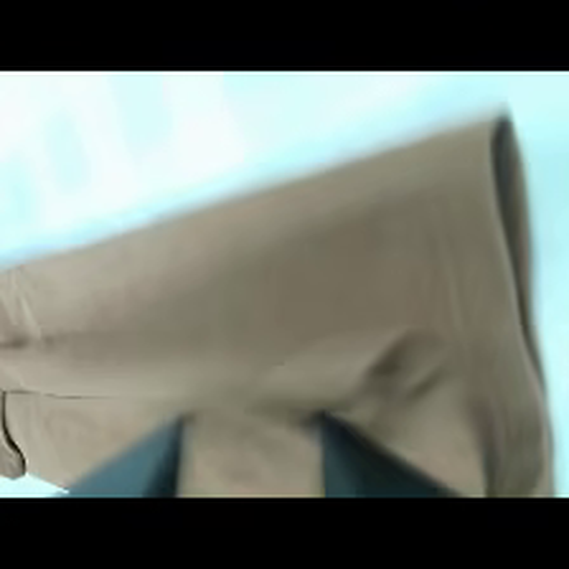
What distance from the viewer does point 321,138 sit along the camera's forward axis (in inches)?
8.09

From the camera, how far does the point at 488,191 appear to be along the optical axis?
0.546 feet

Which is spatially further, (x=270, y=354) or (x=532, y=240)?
(x=270, y=354)

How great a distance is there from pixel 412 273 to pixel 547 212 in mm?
43

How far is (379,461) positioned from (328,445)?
0.027 meters

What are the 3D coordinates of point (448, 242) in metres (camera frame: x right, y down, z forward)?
(0.061, -0.022, 0.177)

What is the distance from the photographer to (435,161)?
0.571 feet

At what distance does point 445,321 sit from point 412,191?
0.042 meters

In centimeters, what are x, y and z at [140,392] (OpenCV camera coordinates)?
(-5.4, 3.9, 29.7)

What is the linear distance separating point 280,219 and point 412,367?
0.232 feet

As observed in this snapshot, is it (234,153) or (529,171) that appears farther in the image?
(234,153)

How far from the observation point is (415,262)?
0.613ft

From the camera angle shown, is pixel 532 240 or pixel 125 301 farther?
pixel 125 301

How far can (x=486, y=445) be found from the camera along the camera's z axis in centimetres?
18.9

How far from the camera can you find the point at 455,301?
182mm

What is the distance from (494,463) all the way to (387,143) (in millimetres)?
109

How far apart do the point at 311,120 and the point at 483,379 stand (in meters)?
0.106

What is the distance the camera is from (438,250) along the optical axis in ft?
0.592

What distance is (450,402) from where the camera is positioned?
19.2cm

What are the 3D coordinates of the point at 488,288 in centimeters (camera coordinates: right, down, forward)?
(7.2, -0.8, 17.3)

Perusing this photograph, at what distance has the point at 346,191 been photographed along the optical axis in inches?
7.68
